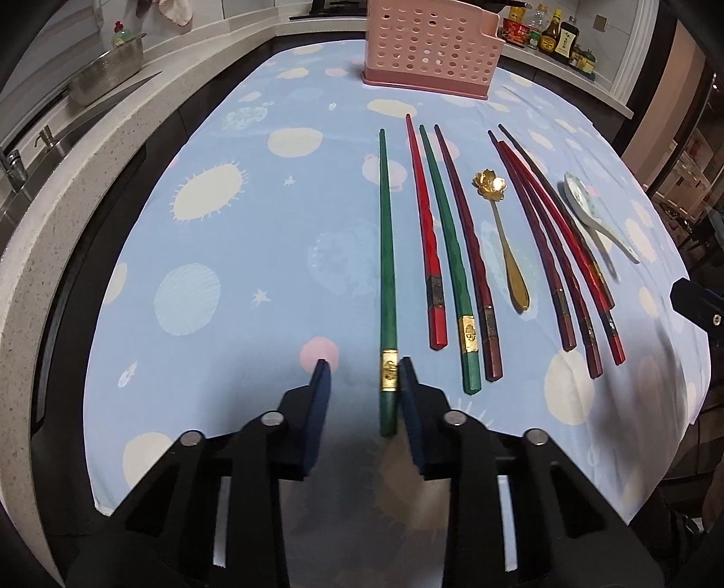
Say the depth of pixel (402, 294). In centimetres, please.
14.6 cm

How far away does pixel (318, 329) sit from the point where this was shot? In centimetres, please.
13.5 cm

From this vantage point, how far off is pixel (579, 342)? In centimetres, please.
13.5 cm

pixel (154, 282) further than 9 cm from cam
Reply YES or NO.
YES

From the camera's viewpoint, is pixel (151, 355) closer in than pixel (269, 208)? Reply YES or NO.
YES

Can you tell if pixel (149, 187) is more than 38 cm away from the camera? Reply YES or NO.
NO

